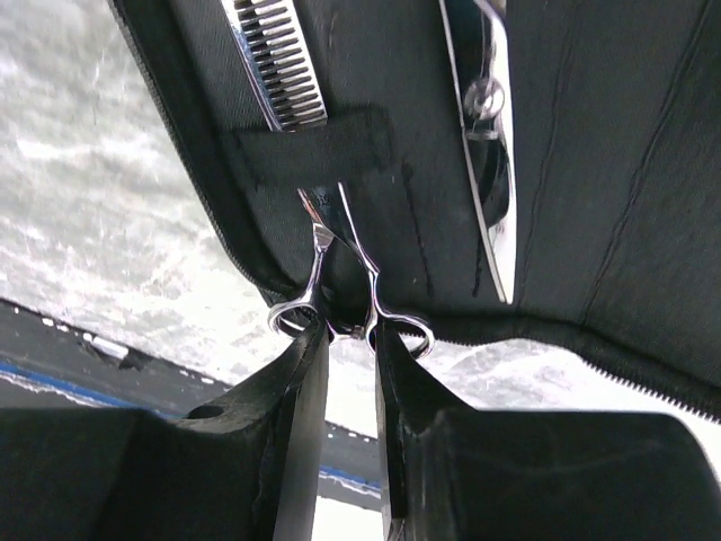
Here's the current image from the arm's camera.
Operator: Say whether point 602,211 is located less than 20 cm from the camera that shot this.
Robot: Yes
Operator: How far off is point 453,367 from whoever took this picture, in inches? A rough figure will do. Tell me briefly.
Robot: Along the camera's viewing axis, point 453,367 is 8 in out.
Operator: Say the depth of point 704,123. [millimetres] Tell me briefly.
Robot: The z-distance from the camera to point 704,123 is 101 mm.
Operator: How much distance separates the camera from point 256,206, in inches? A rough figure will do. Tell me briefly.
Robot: Point 256,206 sits 5 in from the camera.
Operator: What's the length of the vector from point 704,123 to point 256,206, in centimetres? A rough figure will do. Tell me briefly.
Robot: As the crow flies, point 704,123 to point 256,206 is 12 cm.
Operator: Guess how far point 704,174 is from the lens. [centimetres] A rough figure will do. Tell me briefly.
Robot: In camera coordinates, point 704,174 has a depth of 11 cm.
